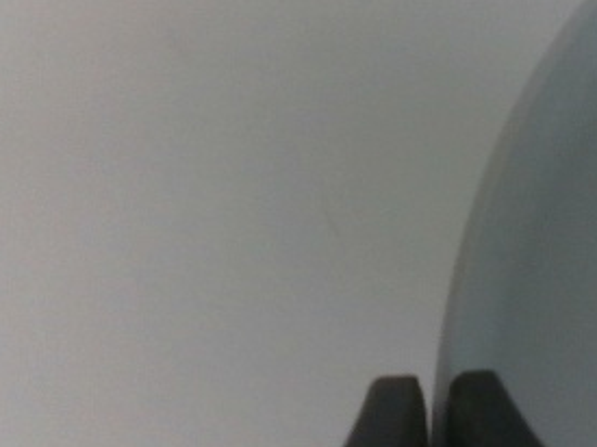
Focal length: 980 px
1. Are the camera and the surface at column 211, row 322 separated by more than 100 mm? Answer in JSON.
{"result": true}
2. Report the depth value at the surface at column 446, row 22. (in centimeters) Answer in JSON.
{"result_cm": 30.4}
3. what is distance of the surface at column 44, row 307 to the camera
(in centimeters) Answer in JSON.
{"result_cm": 27.3}
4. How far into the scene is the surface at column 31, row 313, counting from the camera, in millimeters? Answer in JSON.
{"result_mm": 272}
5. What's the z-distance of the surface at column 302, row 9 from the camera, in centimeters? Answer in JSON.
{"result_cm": 30.5}
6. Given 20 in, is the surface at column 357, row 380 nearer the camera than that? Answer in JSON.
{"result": true}
